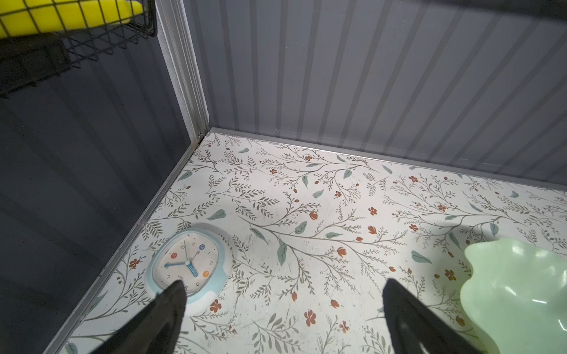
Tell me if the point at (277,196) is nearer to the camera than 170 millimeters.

Nope

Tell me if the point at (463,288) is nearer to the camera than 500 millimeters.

Yep

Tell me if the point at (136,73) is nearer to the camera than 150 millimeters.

Nope

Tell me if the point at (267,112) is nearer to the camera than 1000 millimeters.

Yep

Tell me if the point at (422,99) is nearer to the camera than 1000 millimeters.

Yep

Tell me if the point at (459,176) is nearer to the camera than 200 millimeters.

Nope

